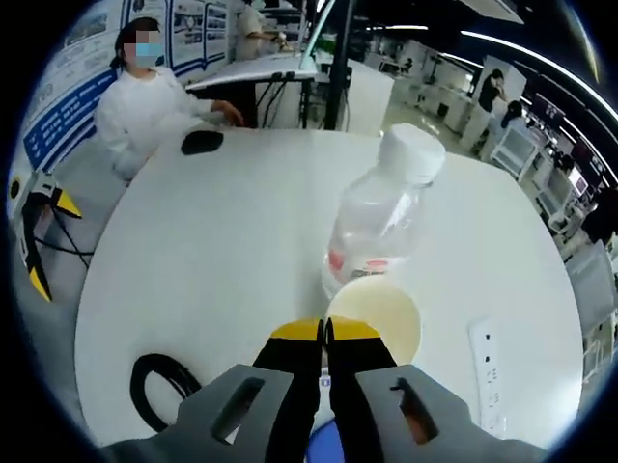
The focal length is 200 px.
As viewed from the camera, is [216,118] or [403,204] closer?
[403,204]

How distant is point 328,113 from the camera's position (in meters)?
0.517

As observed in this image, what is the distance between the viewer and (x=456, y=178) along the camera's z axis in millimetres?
406

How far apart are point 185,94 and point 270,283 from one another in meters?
0.980

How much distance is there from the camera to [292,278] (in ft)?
0.713

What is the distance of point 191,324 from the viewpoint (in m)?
0.165

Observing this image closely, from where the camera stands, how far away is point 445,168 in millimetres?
426

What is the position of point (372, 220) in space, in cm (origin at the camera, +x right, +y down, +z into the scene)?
(2.9, -0.3, 11.2)

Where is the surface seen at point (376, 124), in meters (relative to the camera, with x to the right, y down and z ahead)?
(0.538, -0.968, 1.756)

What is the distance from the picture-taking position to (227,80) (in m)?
0.289

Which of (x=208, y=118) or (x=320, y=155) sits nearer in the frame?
(x=320, y=155)

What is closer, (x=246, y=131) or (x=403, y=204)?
(x=403, y=204)

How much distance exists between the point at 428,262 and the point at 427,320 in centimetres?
8.3

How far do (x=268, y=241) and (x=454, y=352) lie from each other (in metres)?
0.272

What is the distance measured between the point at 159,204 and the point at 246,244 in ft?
0.604

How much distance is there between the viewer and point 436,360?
0.166m

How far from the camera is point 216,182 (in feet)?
0.979
